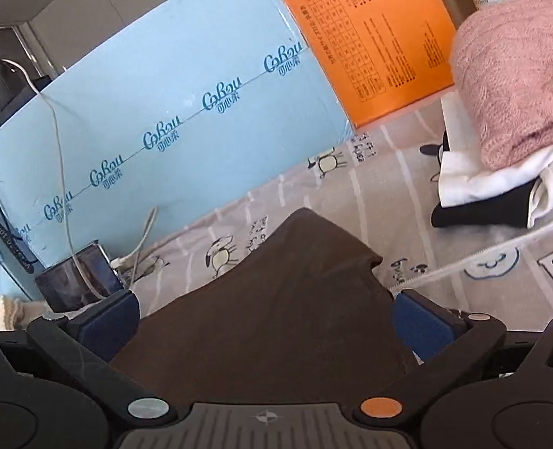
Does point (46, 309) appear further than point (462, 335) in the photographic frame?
Yes

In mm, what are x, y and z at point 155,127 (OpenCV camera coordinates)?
(-143, -113, 442)

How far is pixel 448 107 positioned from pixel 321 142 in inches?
7.66

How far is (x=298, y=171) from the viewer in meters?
0.46

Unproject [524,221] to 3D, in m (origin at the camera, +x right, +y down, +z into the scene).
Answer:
(0.150, 0.000, 0.206)

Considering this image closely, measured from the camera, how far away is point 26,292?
518mm

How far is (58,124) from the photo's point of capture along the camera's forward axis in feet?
1.38

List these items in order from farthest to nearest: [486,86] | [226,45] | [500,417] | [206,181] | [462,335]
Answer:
[206,181] > [226,45] > [486,86] > [462,335] > [500,417]

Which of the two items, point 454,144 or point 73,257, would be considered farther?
point 73,257

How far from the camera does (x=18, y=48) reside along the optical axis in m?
3.20

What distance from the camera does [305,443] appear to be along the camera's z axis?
0.168 ft

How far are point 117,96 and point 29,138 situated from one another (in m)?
0.13

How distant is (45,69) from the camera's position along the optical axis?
3.59 meters

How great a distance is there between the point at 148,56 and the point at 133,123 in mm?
81

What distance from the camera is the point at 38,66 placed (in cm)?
352.4

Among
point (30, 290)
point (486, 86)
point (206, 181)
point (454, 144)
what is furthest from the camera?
point (30, 290)

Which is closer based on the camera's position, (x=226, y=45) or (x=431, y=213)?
(x=431, y=213)

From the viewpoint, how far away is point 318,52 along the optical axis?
0.49m

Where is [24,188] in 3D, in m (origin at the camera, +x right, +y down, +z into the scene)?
(-0.328, -0.042, 0.440)

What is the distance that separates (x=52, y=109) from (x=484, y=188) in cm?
45.8

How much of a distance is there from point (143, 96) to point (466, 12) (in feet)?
1.40

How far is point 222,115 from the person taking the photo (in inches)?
17.75

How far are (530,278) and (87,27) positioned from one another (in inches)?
176.45
